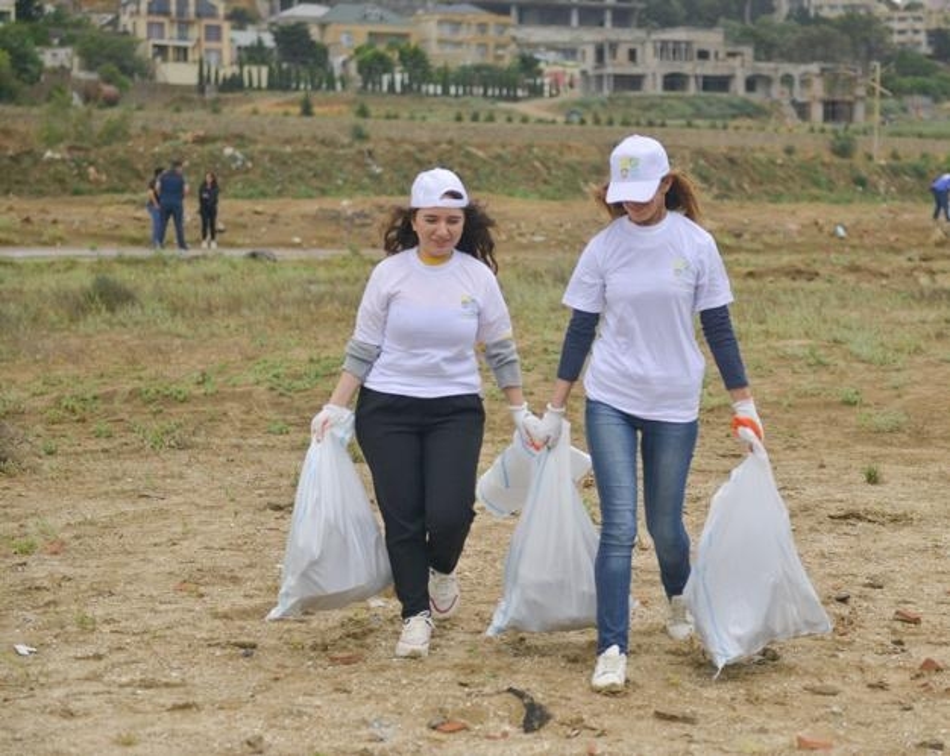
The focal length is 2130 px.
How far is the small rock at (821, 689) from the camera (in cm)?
692.2
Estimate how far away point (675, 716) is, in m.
6.53
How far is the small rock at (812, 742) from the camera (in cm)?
623.0
